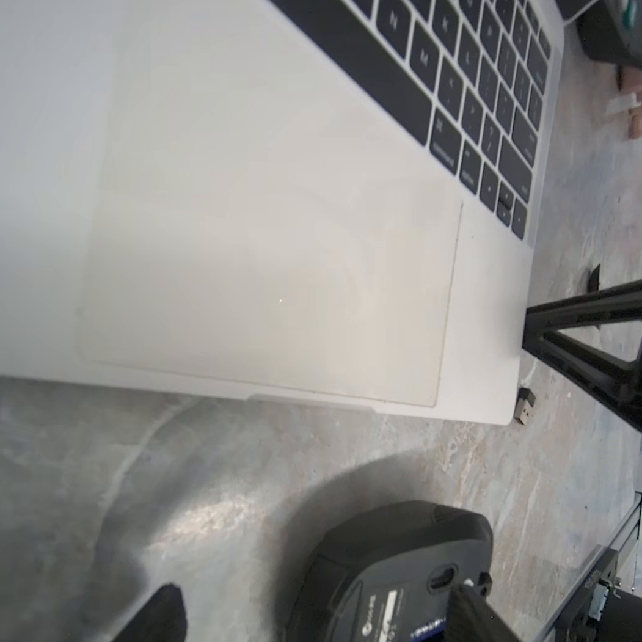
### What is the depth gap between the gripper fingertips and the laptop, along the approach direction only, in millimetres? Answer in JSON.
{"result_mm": 40}

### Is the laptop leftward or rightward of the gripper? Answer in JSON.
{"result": "left"}

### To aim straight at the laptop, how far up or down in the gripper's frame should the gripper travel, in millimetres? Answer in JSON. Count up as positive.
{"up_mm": 78}

